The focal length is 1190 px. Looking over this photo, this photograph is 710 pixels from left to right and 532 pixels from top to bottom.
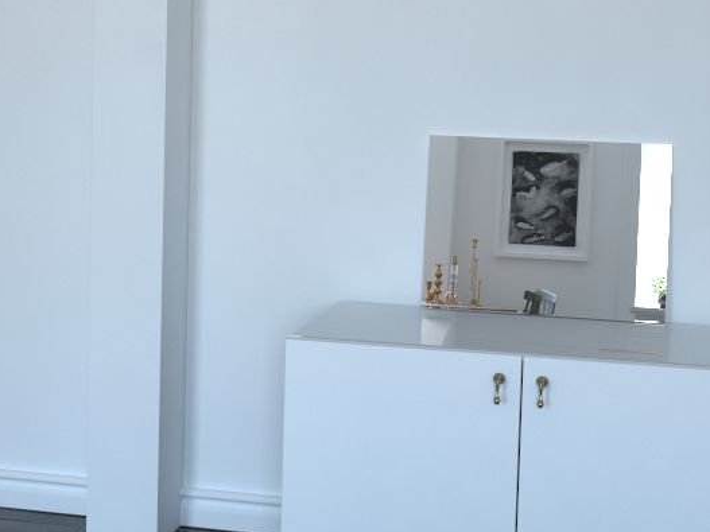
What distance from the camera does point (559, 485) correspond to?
9.62ft

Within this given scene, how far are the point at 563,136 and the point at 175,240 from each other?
1.19 meters

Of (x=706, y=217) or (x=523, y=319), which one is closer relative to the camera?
(x=706, y=217)

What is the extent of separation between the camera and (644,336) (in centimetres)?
842

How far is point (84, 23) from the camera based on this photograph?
12.0ft

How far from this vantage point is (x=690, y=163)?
328cm

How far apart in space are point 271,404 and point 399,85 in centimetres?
105

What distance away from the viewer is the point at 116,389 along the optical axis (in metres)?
3.58

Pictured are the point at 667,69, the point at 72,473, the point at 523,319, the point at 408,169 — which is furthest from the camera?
the point at 523,319

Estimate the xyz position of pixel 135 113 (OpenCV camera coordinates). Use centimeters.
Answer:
(-63, -44, 345)

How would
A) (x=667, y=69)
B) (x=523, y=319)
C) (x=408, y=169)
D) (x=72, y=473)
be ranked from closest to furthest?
(x=667, y=69) < (x=408, y=169) < (x=72, y=473) < (x=523, y=319)

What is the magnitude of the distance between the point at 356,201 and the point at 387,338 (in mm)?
3899

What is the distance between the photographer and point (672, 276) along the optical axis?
3.34 m

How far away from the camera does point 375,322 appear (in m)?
7.43

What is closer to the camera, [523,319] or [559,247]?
[559,247]

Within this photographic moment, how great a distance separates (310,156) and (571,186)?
2.57ft

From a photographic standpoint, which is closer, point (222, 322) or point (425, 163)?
point (425, 163)

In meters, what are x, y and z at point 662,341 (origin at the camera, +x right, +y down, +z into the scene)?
(2.19, 0.54, 8.44)

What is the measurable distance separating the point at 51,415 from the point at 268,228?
3.09 feet

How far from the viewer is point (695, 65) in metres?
3.24

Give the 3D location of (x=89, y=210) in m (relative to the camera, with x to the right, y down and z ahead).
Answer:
(-0.82, -0.18, 3.74)

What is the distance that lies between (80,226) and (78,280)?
0.17 metres

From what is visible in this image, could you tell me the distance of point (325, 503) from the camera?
3.09m
